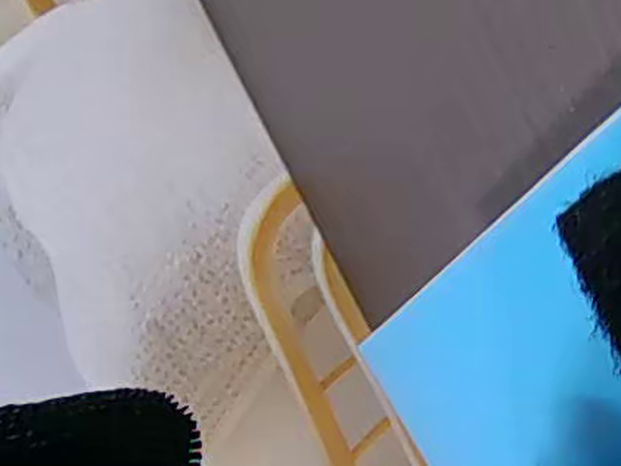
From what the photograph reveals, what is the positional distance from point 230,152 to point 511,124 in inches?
9.43

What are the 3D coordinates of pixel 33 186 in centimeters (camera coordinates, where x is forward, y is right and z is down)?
(39.2, -11.7, -1.8)

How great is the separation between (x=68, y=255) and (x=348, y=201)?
0.130 metres

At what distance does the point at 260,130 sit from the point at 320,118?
0.330 ft

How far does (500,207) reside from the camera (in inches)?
9.33

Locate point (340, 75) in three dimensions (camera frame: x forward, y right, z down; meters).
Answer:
(0.302, 0.013, -0.056)

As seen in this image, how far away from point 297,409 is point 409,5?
25.1 centimetres

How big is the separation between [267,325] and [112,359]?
0.075 metres

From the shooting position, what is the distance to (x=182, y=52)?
16.85 inches

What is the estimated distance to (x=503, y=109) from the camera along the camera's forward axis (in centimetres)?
20.9

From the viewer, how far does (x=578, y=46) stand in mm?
169

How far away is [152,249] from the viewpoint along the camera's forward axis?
40.8cm

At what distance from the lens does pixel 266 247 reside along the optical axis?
43.2 cm

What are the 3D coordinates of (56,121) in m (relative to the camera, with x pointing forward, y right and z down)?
(0.401, -0.109, -0.048)

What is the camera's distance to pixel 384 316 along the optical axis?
40.5cm

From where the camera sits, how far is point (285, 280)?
0.432m

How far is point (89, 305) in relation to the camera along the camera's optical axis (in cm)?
39.3
